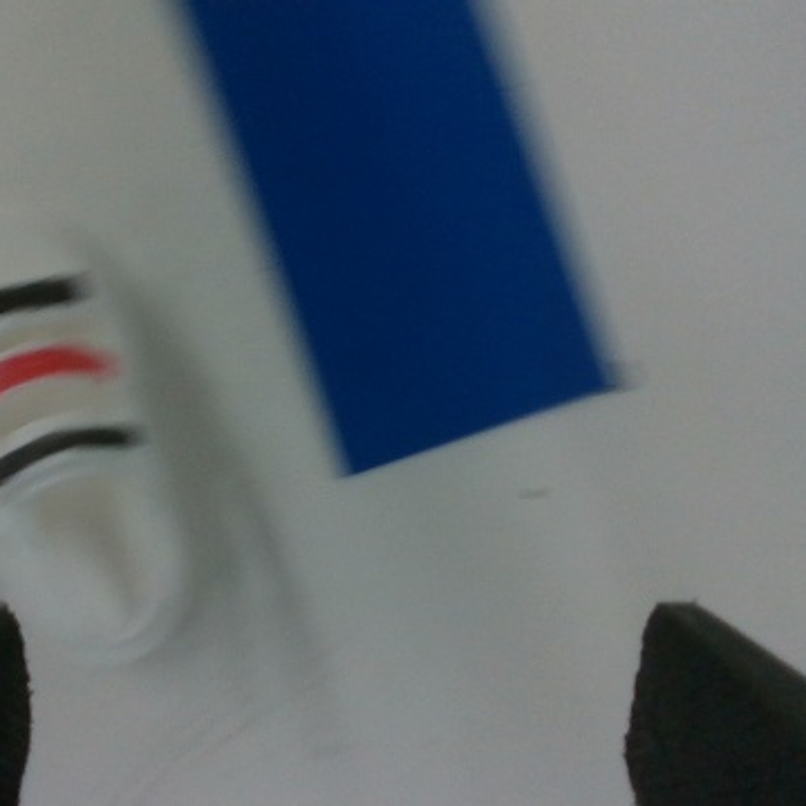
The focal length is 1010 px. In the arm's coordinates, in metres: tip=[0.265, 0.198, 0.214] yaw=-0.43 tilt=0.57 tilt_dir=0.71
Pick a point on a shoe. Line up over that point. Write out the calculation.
Shoe: pixel (50, 426)
Going straight down, the gripper lands at: (155, 625)
Gap right in the image ≈ -0.029 m
Gap up in the image ≈ 0.047 m
Image right, in the arm's axes = (cos(yaw), sin(yaw)) = (cos(-0.43), sin(-0.43)) = (0.909, -0.417)
Image up, in the arm's axes = (-sin(yaw), cos(yaw)) = (0.417, 0.909)
Move = gap right * image right + gap up * image up = -0.029 * (0.909, -0.417) + 0.047 * (0.417, 0.909) = (-0.007, 0.055) m
New position = tip + move = (0.265, 0.198) + (-0.007, 0.055) = (0.258, 0.253) m
Length of the move = sqrt((-0.007)^2 + 0.055^2) = 0.055 m
Already lined up (within 0.02 m)? 0.055 >= 0.02, so no
